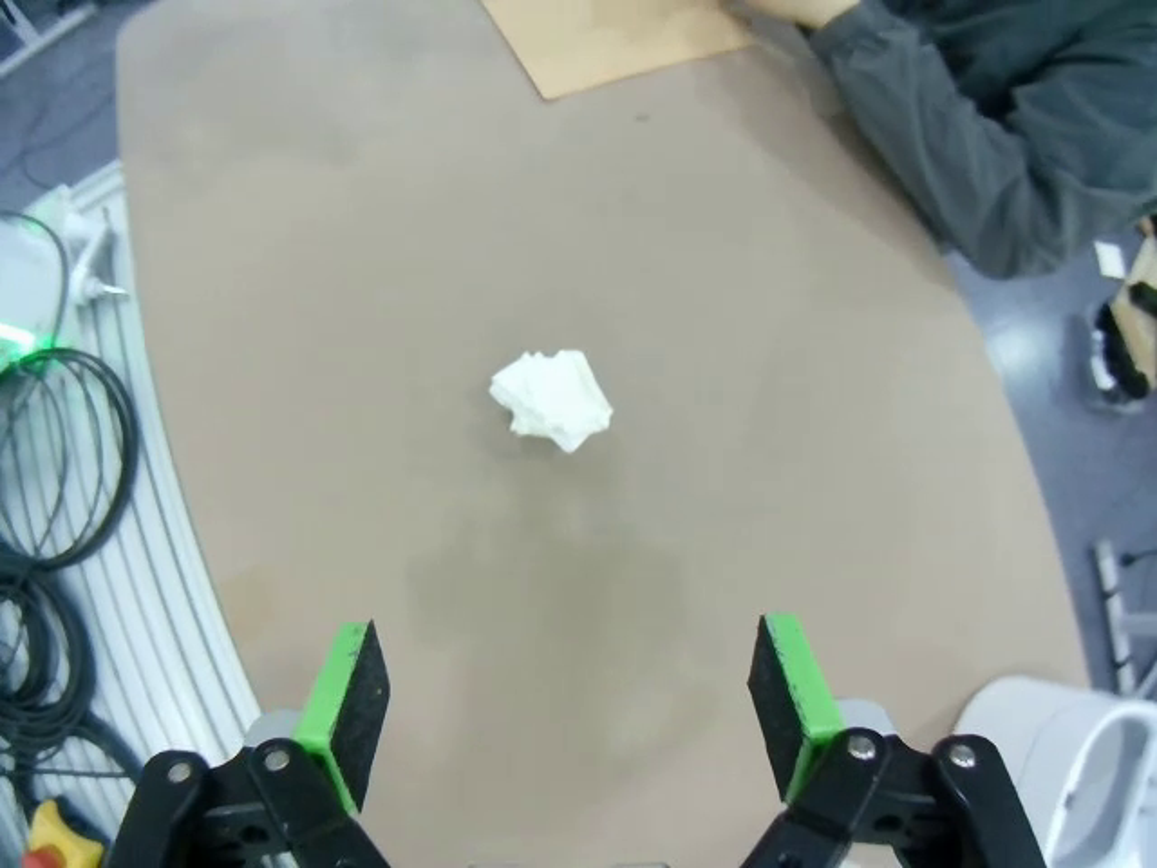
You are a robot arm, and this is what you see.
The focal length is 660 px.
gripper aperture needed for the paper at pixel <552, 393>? 5.7 centimeters
